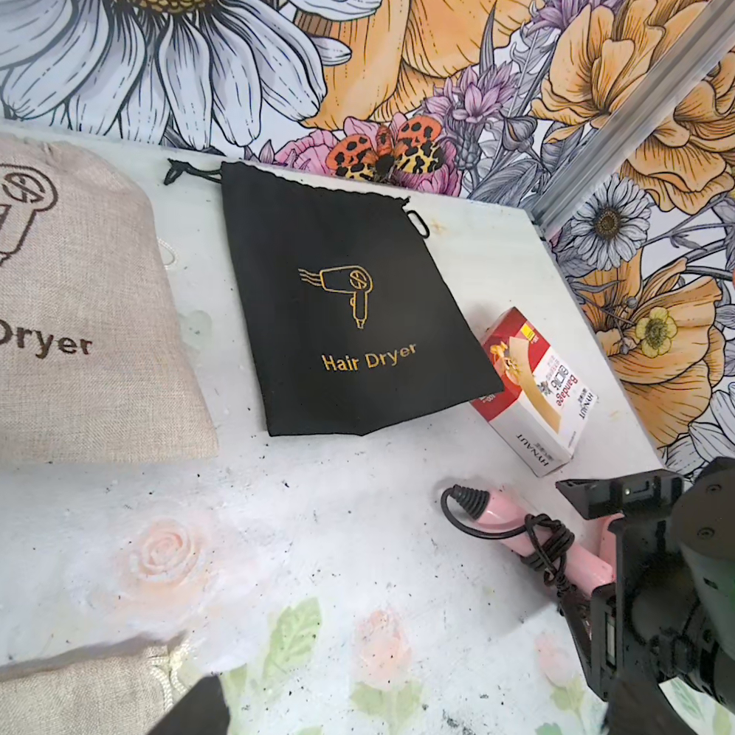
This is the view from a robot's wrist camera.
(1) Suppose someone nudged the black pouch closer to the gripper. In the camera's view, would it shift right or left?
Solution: right
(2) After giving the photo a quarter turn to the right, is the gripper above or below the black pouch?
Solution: below
